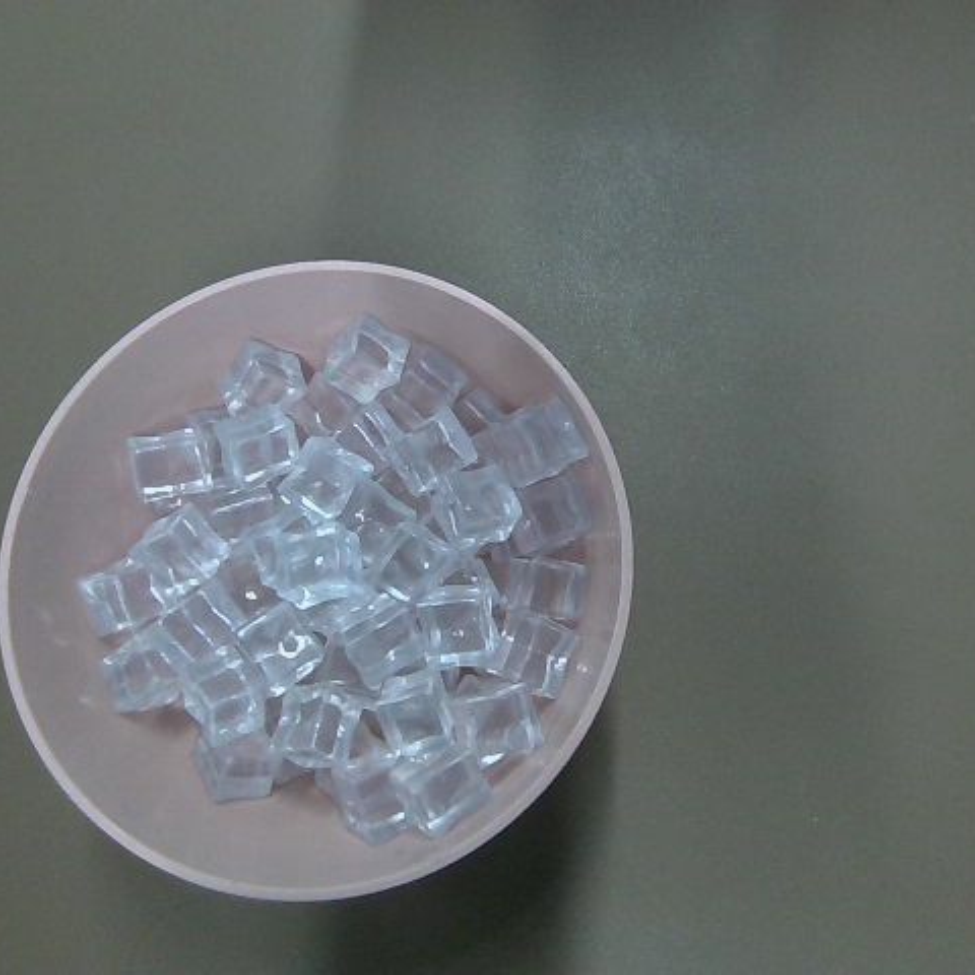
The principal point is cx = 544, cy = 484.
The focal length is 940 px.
If the camera's axes are x forward, y right, z up, what are the coordinates of the ice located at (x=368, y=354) relative to the camera, in mm? (343, -64, 47)
